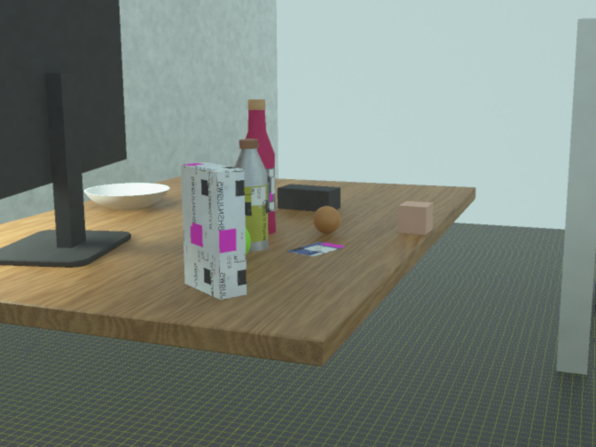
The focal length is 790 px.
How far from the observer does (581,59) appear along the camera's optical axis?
2.74 m

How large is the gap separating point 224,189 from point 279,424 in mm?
1722

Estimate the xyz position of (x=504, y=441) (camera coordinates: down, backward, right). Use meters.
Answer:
(0.666, -2.422, 0.631)

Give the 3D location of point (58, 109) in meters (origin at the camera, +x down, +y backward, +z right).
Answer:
(-0.173, -1.183, -0.362)

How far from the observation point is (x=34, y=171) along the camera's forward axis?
115.2 cm

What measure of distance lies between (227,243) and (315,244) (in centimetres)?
33.1

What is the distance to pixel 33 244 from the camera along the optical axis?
1.25 meters

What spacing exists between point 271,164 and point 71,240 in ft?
1.17

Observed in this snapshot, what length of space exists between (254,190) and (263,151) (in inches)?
5.25

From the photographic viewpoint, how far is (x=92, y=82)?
4.442 ft

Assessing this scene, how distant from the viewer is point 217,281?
3.215 feet

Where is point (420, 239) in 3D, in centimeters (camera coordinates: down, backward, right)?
(2.7, -131.5, 20.4)

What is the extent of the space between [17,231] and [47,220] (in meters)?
0.10

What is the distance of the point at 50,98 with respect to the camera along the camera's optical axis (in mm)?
1182

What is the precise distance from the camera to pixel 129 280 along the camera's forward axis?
1.07 m

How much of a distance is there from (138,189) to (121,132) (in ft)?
0.82

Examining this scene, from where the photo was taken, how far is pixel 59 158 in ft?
3.93

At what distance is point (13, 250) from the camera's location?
1.21 m
